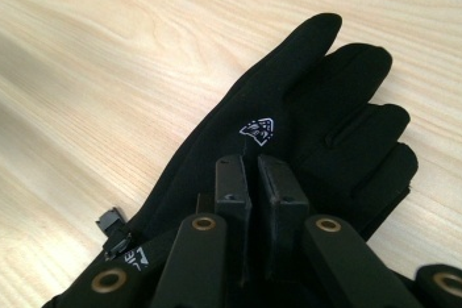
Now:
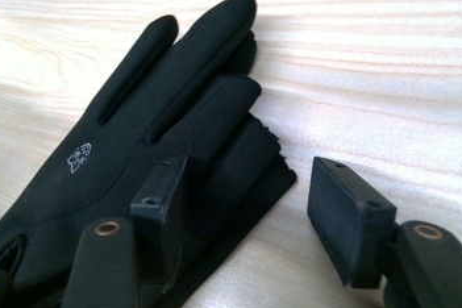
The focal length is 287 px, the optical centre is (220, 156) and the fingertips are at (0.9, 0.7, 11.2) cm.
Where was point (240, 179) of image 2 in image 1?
[348, 180]
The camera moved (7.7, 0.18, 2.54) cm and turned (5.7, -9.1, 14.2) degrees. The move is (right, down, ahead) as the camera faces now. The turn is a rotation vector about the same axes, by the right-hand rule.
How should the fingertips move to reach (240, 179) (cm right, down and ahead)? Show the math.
In image 1: (348, 180)
Lens distortion: small
Corrected for the turn = (348, 180) rotated by (-5.7, 9.1, -14.2) degrees = (414, 171)
Parallax in x = 414 - 240 = 174 px
Pixels from centre = 414 - 220 = 194 px
Depth = (focal length × move right - pixels from centre × move ahead) / parallax = (287 × 7.7 - 194 × 2.54) / 174 = (2209.9 - 492.76) / 174 = 1717.14 / 174 = 9.9 cm
Right of the camera = (x - centre x) × depth / focal length = (240 - 220) × 9.9 / 287 = 0.7 cm
Down from the camera = (y - centre y) × depth / focal length = (179 - 156) × 9.9 / 287 = 0.8 cm
From the fingertips = (right, down, depth) - fingertips = (0.7, 0.8, 9.9) - (0.9, 0.7, 11.2) = (-0.2, 0.1, -1.3) cm
Between the fingers? yes
